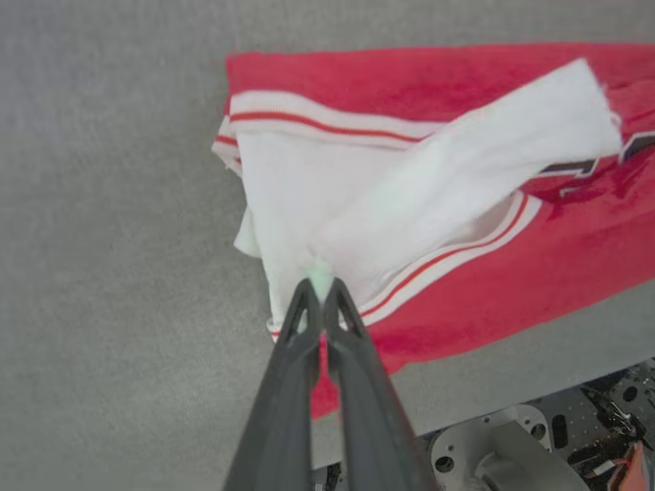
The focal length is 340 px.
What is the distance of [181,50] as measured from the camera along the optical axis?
18.1 centimetres

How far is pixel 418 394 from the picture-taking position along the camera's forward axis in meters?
0.23

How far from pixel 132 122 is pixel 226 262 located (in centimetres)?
9.6

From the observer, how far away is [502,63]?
175 mm

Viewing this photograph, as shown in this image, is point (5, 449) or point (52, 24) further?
point (5, 449)

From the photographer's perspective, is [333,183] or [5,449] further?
[5,449]

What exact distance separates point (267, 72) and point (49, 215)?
156 mm

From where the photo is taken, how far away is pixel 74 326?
0.20 metres

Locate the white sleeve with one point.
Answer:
(434, 197)

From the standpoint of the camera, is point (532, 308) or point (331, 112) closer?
point (331, 112)

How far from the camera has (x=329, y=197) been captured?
0.17 m

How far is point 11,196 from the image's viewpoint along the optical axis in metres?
0.19

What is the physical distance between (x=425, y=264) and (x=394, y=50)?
114 mm

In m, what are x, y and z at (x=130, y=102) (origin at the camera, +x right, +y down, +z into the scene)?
(-0.112, -0.081, 0.184)

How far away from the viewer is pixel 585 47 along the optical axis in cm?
17.8

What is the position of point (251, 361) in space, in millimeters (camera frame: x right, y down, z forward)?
(-49, 74, 216)

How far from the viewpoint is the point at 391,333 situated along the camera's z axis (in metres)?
0.20

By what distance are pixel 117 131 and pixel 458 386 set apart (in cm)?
27.0
